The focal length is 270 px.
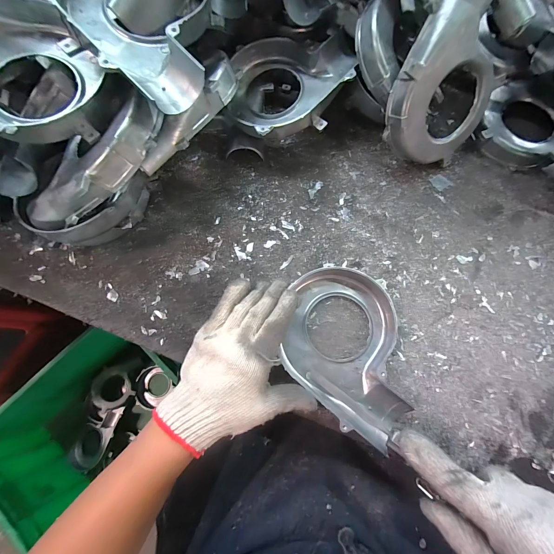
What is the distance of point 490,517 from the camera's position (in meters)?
0.20

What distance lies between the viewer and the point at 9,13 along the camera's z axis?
0.28 m

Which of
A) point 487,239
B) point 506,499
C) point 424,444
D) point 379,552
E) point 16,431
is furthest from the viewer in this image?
point 16,431

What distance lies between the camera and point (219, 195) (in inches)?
15.45

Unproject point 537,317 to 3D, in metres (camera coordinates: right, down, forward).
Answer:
(0.345, 0.053, 0.354)

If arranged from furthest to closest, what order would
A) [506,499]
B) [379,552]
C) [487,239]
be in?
[487,239], [379,552], [506,499]

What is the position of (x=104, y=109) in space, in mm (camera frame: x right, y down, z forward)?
(-180, -175, 280)

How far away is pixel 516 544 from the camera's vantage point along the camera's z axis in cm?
19.0

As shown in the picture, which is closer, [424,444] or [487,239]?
[424,444]

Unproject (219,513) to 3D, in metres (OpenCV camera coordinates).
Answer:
(-0.074, 0.304, 0.343)

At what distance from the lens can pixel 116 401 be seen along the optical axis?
921 mm

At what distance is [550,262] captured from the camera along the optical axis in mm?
375

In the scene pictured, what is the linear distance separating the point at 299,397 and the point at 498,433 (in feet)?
0.79

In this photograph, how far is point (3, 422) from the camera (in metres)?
0.69

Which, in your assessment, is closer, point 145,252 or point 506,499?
point 506,499

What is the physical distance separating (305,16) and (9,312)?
0.98 metres

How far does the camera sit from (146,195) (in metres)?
0.38

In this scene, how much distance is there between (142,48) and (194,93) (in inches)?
3.14

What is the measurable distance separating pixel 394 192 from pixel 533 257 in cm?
21.1

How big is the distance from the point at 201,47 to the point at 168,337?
1.414ft

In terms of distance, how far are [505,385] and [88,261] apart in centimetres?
55.9

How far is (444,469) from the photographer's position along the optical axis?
0.770 ft

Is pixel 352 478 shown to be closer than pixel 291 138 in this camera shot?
Yes
